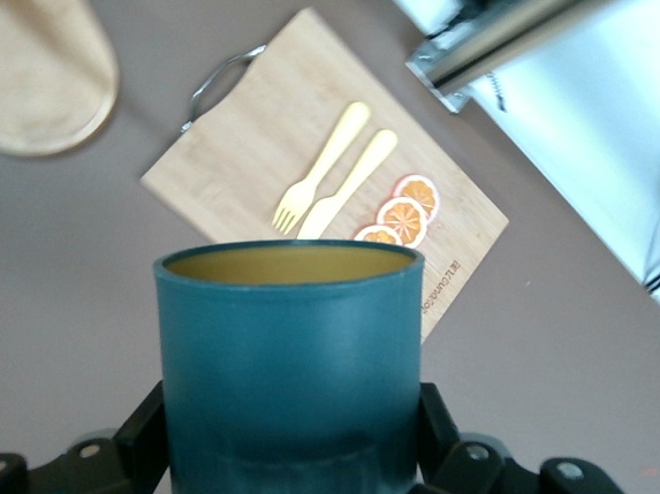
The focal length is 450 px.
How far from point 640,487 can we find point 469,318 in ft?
1.21

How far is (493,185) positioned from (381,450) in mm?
478

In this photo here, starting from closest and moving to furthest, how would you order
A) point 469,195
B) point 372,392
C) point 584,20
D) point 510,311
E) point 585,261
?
point 372,392, point 584,20, point 469,195, point 510,311, point 585,261

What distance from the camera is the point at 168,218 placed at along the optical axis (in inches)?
16.52

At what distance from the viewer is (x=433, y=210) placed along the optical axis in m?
0.49

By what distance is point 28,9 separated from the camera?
0.38 m

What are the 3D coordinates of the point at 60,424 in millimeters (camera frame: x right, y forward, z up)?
(-238, 390, -157)

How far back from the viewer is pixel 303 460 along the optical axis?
0.335 ft

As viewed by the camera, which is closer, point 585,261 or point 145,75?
point 145,75

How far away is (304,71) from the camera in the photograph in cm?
44.5

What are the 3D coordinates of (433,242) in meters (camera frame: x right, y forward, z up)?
(0.114, 0.493, 0.005)

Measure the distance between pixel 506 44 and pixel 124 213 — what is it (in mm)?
373

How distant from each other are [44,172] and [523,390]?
0.57 m

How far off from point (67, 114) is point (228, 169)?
14.6 centimetres

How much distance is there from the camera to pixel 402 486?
12.3cm

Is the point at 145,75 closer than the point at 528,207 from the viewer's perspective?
Yes

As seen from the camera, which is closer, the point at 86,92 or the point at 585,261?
the point at 86,92

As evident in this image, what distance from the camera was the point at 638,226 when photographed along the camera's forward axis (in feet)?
2.04

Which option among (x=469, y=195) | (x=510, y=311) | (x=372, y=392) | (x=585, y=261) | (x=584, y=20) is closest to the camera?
(x=372, y=392)

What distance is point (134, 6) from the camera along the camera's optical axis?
41.0cm

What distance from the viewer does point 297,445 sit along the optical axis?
0.332 ft

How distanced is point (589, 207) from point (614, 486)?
0.58 m

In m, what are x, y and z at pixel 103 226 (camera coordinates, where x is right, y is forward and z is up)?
(-0.206, 0.402, 0.019)
